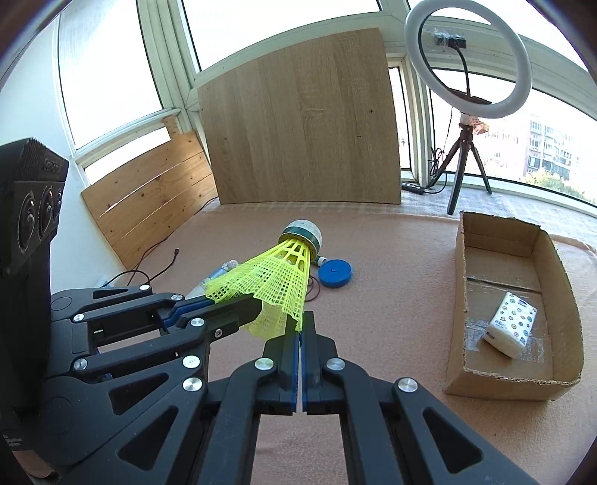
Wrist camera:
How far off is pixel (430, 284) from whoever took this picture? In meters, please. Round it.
0.28 m
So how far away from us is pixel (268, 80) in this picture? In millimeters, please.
438 mm
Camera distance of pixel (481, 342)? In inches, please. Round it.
8 in
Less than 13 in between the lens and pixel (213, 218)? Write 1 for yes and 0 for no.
0
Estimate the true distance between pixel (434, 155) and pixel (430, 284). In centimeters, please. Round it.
34 cm
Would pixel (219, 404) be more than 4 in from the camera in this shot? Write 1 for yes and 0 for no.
0
